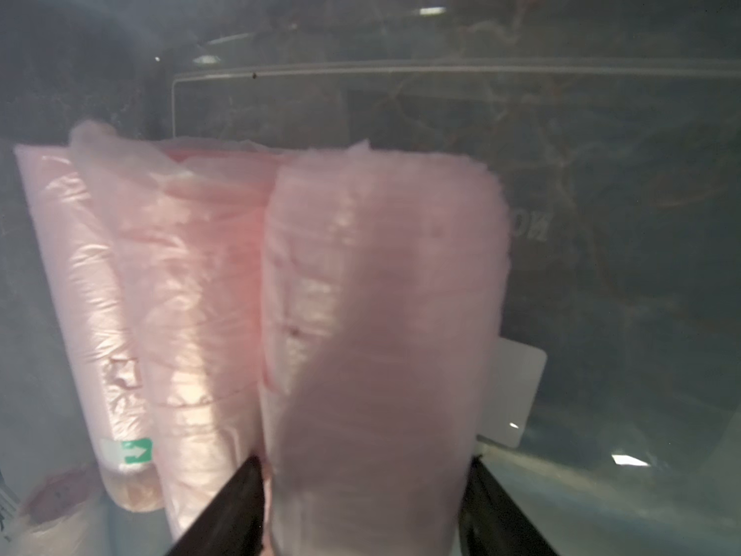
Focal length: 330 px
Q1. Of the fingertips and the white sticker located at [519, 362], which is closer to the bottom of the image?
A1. The fingertips.

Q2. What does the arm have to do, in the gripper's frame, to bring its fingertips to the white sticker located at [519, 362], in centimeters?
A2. Right: 4.3 centimetres, up: 3.1 centimetres and forward: 1.0 centimetres.

